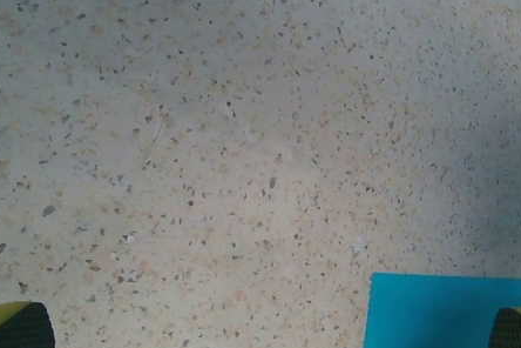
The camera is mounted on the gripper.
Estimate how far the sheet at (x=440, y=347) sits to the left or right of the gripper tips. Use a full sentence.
The side offset from the fingertips to the sheet at (x=440, y=347) works out to 10.5 cm right.
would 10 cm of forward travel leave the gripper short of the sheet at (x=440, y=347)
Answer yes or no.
yes
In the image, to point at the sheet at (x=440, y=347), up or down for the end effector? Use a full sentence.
Judging by the wrist camera, the tool tip reaches alignment with the sheet at (x=440, y=347) by moving down.
